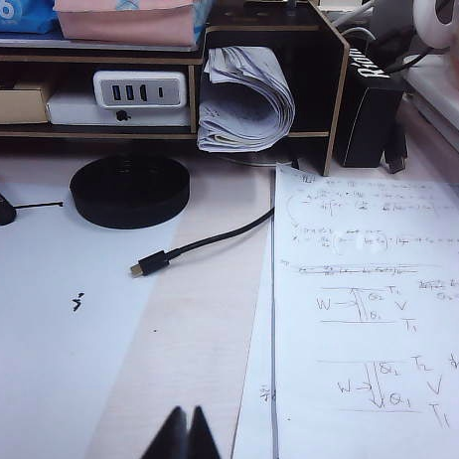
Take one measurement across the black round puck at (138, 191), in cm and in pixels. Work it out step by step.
Actual span ≈ 9.6 cm
Opposite edges: (71, 191), (189, 191)
Span in pixels = 189 - 71 = 118 px
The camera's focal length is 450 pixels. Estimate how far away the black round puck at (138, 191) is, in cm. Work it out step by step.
Distance from the camera = focal length × actual span / span in pixels = 450 × 9.6 / 118 = 36.6 cm
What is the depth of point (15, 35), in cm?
37.1
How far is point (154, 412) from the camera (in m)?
0.231
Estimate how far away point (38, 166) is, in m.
0.441
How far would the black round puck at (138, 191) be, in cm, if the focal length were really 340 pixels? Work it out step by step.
Distance from the camera = focal length × actual span / span in pixels = 340 × 9.6 / 118 = 27.7 cm
